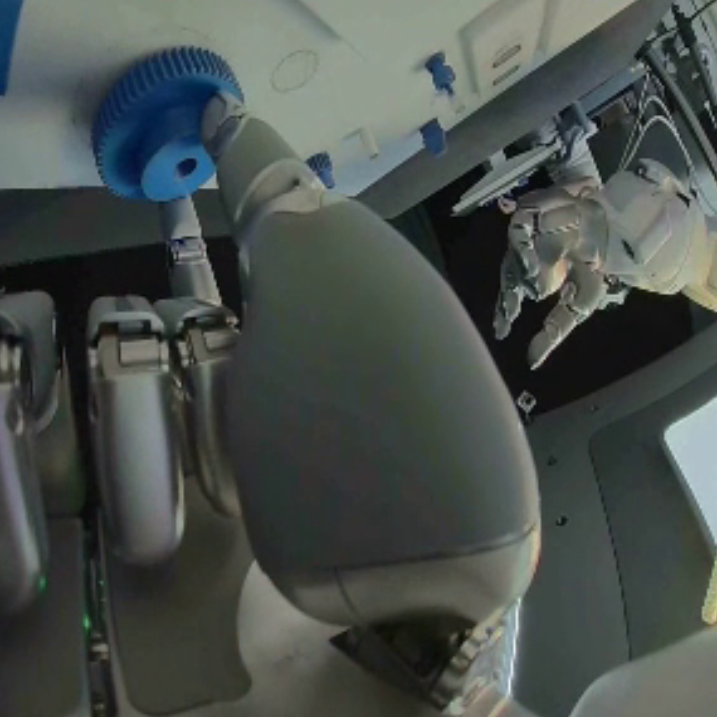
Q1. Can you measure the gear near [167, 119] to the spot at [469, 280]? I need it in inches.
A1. I'd say 100.0 inches.

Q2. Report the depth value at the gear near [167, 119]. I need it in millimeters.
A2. About 88 millimeters from the camera.

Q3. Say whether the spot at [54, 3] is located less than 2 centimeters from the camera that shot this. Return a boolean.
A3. False

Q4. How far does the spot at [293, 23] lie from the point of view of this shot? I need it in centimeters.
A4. Around 9.4 centimeters.

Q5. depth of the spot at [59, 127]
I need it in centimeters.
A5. About 7.0 centimeters.

